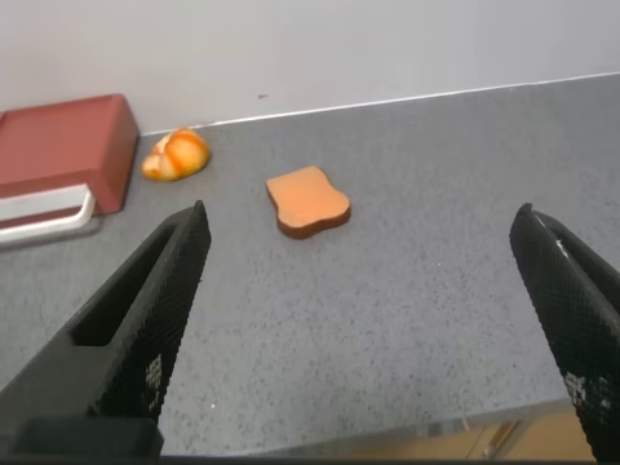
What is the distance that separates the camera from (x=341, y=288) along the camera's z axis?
47.6cm

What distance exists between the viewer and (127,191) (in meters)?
0.643

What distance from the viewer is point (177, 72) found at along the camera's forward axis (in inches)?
27.13

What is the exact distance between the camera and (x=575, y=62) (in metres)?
0.748

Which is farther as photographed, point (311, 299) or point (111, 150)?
point (111, 150)

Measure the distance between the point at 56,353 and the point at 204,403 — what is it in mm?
358

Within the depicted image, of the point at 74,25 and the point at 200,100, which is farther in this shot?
the point at 200,100

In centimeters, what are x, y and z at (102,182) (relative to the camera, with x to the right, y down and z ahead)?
(-27.4, -6.6, 56.6)

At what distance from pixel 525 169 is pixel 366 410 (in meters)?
0.419

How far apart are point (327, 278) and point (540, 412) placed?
0.822 ft

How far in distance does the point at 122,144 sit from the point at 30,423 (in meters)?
0.663

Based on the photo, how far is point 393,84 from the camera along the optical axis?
742 mm

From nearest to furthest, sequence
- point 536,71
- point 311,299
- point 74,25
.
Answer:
point 311,299 → point 74,25 → point 536,71

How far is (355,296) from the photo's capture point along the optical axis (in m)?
0.467

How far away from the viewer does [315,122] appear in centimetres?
73.2

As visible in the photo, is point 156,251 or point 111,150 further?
point 111,150

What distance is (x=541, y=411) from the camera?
1.217ft

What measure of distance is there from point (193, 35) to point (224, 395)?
531 millimetres

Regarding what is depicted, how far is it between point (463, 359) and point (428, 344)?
3.6 cm

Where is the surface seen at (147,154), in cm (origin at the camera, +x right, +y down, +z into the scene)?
(-26.8, -12.9, 70.8)

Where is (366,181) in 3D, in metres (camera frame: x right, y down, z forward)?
(0.082, -0.073, 0.605)

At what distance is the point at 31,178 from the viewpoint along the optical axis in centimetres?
54.6

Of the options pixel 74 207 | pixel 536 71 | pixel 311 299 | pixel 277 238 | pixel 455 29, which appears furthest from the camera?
pixel 536 71
